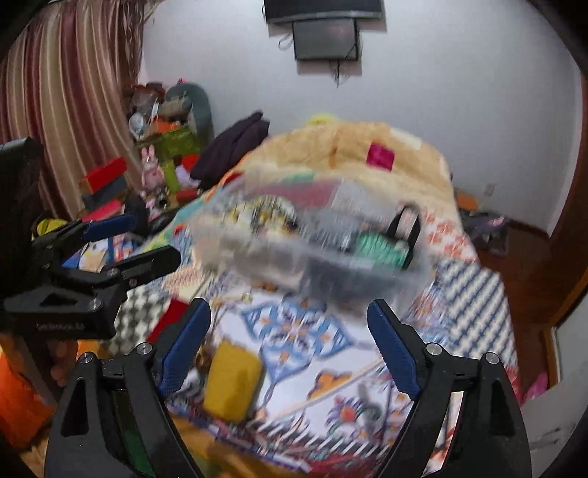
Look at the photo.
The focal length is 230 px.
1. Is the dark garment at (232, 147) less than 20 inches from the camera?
No.
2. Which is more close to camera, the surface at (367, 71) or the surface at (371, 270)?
surface at (371, 270)
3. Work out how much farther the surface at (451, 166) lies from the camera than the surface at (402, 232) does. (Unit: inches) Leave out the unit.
36.5
